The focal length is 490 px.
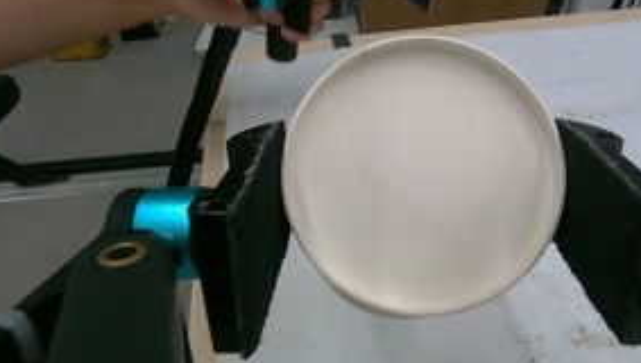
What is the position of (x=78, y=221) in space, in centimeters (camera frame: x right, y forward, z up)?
(-61.0, 133.1, -10.1)

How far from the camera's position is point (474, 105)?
96 millimetres

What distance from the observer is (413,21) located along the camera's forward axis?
180.7 cm

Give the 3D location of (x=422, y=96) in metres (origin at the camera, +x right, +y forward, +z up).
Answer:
(0.021, 0.097, 0.017)

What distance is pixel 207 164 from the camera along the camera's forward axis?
37.8 cm

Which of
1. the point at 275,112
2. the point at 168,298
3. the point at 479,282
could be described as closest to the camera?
the point at 168,298

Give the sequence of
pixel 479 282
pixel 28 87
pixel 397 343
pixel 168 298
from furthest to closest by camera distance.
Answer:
pixel 28 87 > pixel 397 343 > pixel 479 282 > pixel 168 298

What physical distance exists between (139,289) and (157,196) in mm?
27

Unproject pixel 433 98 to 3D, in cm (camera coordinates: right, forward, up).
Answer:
(2.3, 9.7, 1.7)

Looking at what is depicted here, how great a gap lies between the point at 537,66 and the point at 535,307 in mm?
302

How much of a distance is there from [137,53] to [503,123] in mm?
2340

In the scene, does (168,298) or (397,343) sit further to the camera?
(397,343)

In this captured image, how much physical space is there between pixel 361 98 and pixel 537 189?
3.9 centimetres

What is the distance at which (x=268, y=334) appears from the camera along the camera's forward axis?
24.7cm

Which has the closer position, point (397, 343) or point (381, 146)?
point (381, 146)

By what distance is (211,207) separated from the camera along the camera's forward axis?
0.077 meters

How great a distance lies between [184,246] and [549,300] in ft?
0.718

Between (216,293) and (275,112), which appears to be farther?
(275,112)

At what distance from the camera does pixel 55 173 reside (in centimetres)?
148.1

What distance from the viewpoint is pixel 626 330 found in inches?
3.02

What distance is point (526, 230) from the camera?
9.3 cm

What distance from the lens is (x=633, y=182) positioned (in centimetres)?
7.4
